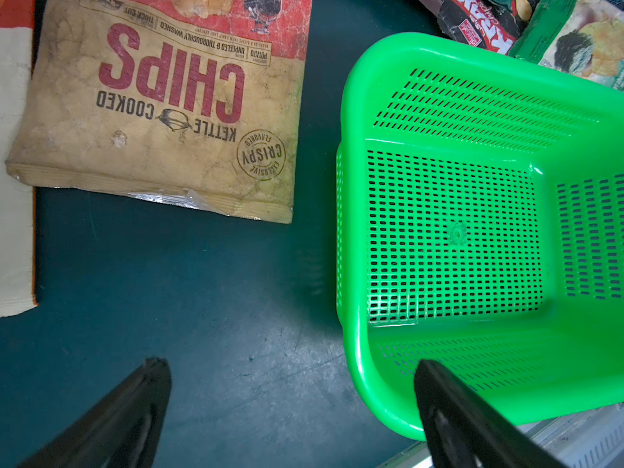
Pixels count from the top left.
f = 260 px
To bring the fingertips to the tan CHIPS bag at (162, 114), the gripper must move 106 mm to the left, 69 mm up and 168 mm forward.
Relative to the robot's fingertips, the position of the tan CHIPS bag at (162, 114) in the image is higher.
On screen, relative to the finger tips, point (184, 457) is lower.
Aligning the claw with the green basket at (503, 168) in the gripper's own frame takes 261 mm to the right and 3 mm up.
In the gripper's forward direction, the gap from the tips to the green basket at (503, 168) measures 257 mm.
